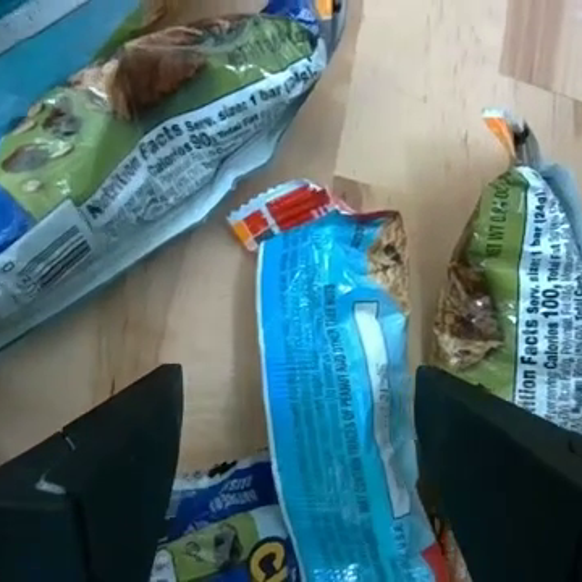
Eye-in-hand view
* **the silvery bar near column 531, row 307 alignment move from the gripper axis:** Right: 5 cm and up: 1 cm.
* **the bright blue bar near column 332, row 364 separation from fingertips:** 1 cm.
